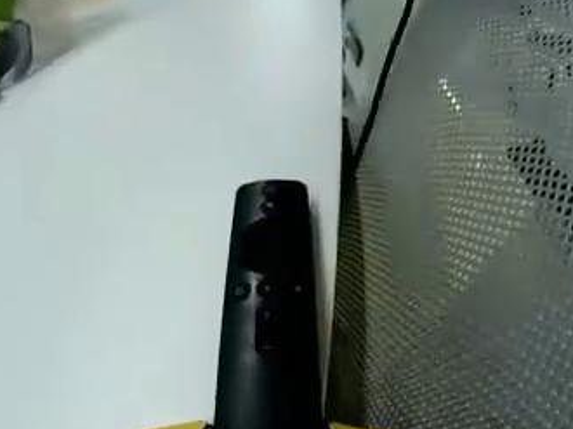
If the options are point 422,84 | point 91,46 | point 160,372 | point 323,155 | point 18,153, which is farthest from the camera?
point 91,46

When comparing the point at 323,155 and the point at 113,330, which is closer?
the point at 113,330

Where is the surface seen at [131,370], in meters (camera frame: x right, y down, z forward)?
(-0.065, 0.065, 0.135)

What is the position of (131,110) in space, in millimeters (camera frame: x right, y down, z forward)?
(-132, -91, 287)

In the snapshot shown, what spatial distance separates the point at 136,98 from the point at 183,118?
0.074 metres

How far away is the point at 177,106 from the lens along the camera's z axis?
28.3 centimetres

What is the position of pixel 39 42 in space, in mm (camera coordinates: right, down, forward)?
(-382, -280, 435)

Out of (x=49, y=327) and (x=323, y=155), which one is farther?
(x=323, y=155)

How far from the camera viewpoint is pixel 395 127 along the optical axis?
0.200 meters

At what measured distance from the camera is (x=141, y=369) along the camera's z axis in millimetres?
135

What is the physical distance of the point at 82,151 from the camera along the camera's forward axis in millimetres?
250

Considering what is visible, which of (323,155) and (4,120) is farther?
(4,120)

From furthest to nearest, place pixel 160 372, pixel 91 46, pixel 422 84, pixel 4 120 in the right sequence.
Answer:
1. pixel 91 46
2. pixel 4 120
3. pixel 422 84
4. pixel 160 372

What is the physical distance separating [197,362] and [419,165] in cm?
13.8

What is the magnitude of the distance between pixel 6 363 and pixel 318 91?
0.941ft

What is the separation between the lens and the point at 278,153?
23.0 centimetres

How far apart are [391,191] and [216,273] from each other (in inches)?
3.89

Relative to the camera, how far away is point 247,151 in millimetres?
233

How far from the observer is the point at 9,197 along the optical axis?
22.0 cm

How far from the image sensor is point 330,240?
180 mm

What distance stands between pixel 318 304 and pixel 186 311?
5.8cm

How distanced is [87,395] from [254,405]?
0.080 metres

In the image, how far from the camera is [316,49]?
1.176 ft
